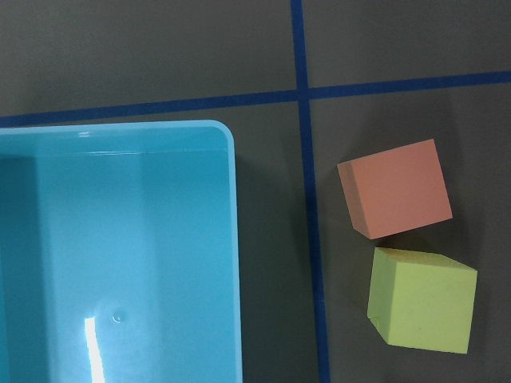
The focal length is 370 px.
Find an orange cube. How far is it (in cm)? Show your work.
Location: (394, 187)
Opposite edges: (347, 203), (442, 178)
Size in the image = sqrt((442 - 347)^2 + (203 - 178)^2) = 98 px
True size: about 7.5 cm
Distance from the camera = focal length * true size / size in the image = 370 * 7.5 / 98 = 28.3 cm
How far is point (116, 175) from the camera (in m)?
0.337
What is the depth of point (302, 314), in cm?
33.9
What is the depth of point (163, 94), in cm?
33.4
